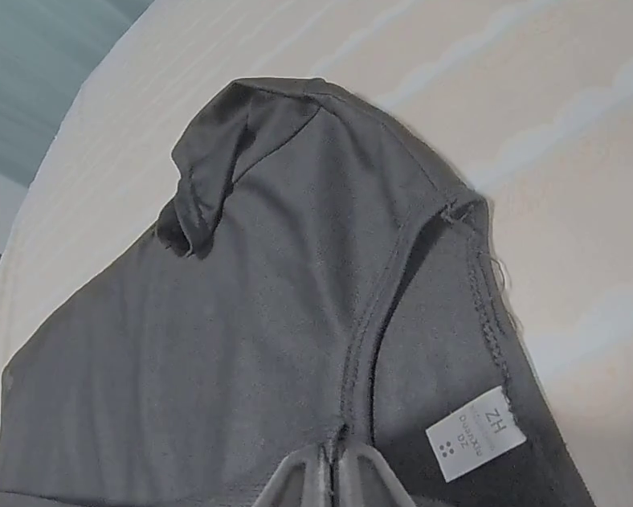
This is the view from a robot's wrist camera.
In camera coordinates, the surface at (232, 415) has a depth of 19.9 cm.
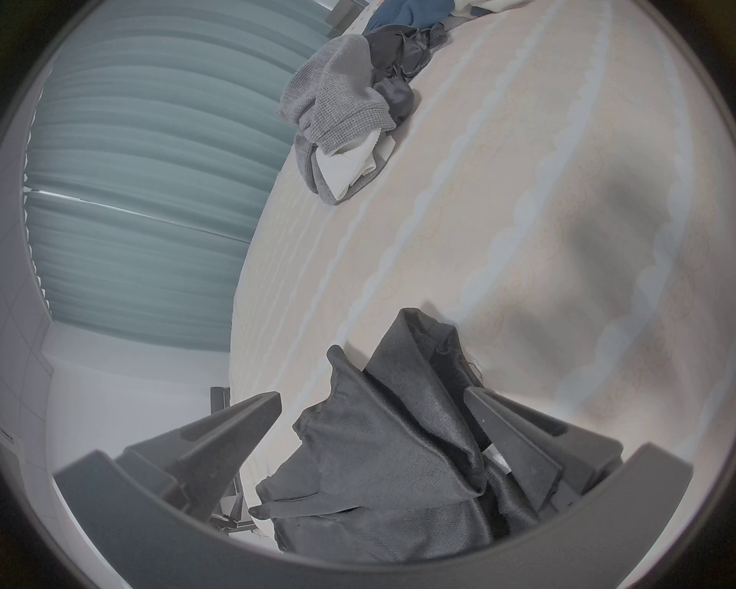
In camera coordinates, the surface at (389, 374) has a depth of 12.6 cm.
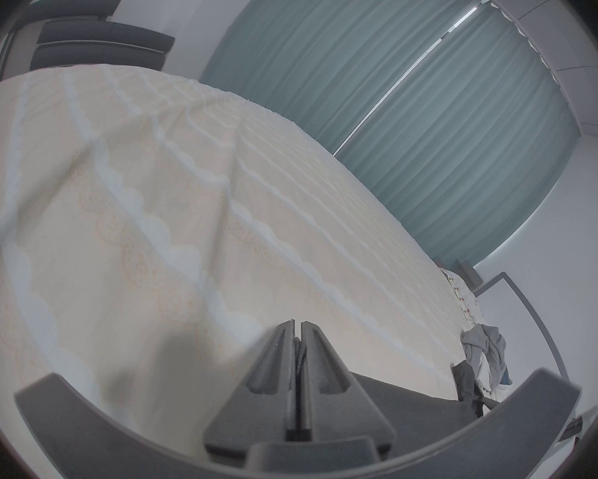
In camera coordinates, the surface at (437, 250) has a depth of 140.1 cm.
